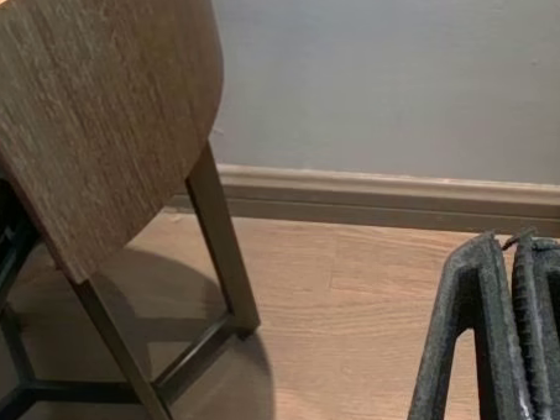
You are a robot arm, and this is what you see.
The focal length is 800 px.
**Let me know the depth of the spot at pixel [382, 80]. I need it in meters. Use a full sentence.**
From the viewpoint of this photo, the spot at pixel [382, 80] is 0.790 meters away.

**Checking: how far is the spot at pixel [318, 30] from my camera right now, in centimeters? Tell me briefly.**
The spot at pixel [318, 30] sits 76.8 centimeters from the camera.

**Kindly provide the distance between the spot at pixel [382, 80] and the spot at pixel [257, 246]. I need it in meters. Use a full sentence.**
The real-world distance between the spot at pixel [382, 80] and the spot at pixel [257, 246] is approximately 0.404 meters.

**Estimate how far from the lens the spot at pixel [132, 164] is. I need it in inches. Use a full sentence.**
From the viewpoint of this photo, the spot at pixel [132, 164] is 15.7 inches away.

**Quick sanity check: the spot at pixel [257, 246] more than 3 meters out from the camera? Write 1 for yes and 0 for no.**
0

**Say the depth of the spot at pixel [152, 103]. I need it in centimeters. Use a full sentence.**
Seen from the camera, the spot at pixel [152, 103] lies at a depth of 39.1 centimeters.

